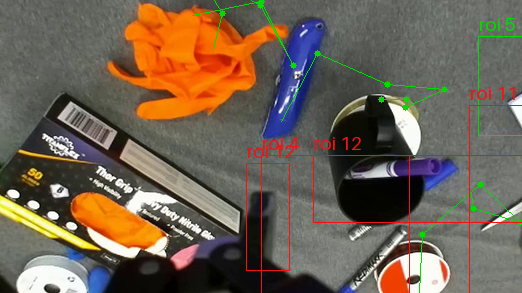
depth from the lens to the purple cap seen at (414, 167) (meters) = 0.379
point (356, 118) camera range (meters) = 0.462
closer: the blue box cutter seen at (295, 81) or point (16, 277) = blue box cutter seen at (295, 81)
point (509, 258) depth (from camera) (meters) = 0.636
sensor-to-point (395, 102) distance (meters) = 0.502
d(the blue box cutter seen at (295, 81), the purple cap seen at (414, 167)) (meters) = 0.167
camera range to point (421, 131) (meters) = 0.532
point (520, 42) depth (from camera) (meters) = 0.474
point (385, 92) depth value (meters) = 0.507
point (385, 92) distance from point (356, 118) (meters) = 0.070
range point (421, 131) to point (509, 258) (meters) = 0.272
